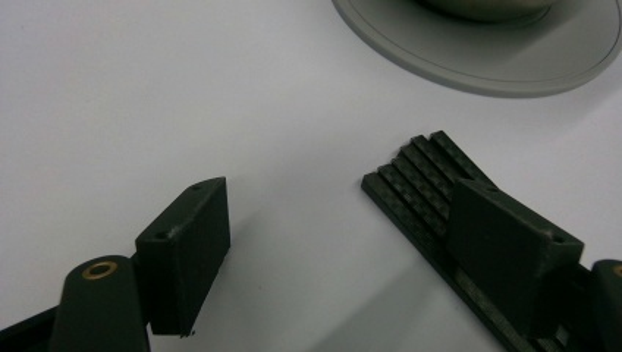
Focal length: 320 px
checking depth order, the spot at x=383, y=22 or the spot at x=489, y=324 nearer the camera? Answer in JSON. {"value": "spot at x=489, y=324"}
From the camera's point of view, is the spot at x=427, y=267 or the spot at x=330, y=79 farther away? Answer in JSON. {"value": "spot at x=330, y=79"}
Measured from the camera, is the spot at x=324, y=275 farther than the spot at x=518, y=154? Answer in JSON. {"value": false}
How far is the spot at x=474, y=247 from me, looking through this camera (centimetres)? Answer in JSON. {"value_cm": 8.1}
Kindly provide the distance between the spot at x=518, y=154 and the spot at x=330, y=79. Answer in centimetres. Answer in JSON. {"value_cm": 8.4}
